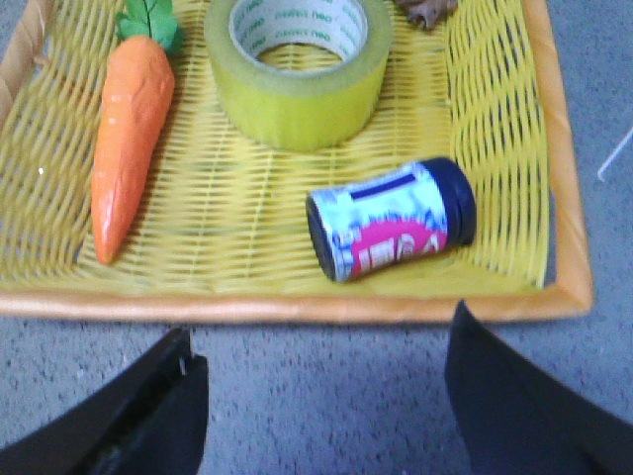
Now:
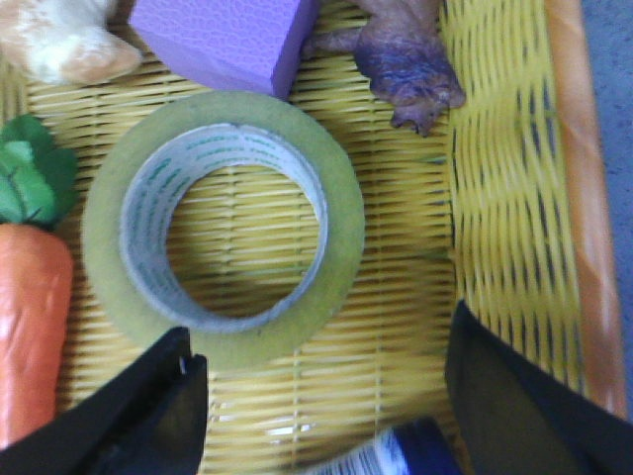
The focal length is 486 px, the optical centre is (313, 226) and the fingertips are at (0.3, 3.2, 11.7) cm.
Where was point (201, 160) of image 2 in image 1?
[277, 21]
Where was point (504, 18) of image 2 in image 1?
out of view
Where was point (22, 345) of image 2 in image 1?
[141, 105]
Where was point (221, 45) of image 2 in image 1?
out of view
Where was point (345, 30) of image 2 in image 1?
out of view
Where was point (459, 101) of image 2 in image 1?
[453, 4]
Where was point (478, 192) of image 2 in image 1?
[467, 53]
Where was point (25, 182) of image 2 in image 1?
[157, 16]
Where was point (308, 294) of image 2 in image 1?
[352, 61]
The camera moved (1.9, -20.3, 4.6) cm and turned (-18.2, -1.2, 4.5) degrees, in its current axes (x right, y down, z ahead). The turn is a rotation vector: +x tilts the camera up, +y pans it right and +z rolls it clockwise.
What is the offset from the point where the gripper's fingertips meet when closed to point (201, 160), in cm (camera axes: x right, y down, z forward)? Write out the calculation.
Same point in image 1: (277, 21)
Lens distortion: small
Without the rotation = (277, 21) rotated by (18.2, 1.2, -4.5) degrees = (254, -192)
Parallax in y = -192 − 160 = -352 px
Pixels from centre = -192 − 226 = -418 px
Depth = (focal length × move down − pixels from centre × move ahead) / parallax = (486 × (-20.3) − (-418) × 4.6) / (-352) = (-9865.8 − (-1922.8)) / (-352) = -7943 / (-352) = 22.6 cm
Right of the camera = (x − centre x) × depth / focal length = (201 − 313) × 22.6 / 486 = -5.2 cm
Down from the camera = (y − centre y) × depth / focal length = (160 − 226) × 22.6 / 486 = -3.1 cm
Offset = (right, down, depth) − fingertips = (-5.2, -3.1, 22.6) − (0.3, 3.2, 11.7) = (-5.5, -6.3, 10.9) cm
Would the fingertips close on that exact spot? no
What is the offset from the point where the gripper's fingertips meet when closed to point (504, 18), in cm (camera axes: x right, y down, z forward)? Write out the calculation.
Same point in image 1: out of view, so can't triangulate
Depth by eye ≈ 20.7 cm
Right of the camera ≈ 8.1 cm
Down from the camera ≈ -8.7 cm
Offset = (right, down, depth) − fingertips = (8.1, -8.7, 20.7) − (0.3, 3.2, 11.7) = (7.8, -11.9, 9.0) cm
Would the fingertips close on that exact spot? no
